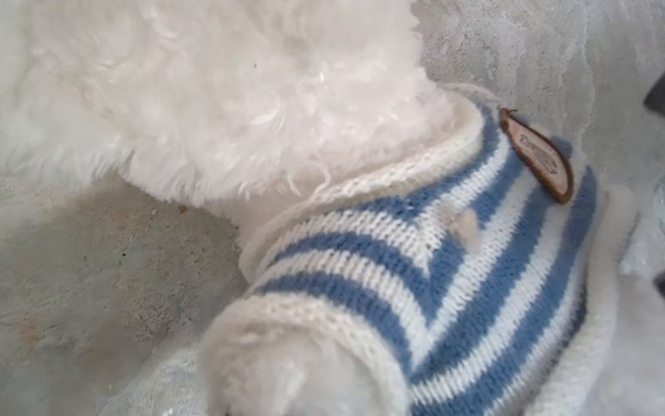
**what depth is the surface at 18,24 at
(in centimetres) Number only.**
10.0

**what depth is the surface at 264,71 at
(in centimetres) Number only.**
10.8

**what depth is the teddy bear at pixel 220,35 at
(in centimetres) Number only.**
10.3

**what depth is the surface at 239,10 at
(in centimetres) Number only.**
10.3

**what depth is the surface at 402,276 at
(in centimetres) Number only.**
10.9

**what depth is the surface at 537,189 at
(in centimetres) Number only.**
15.6

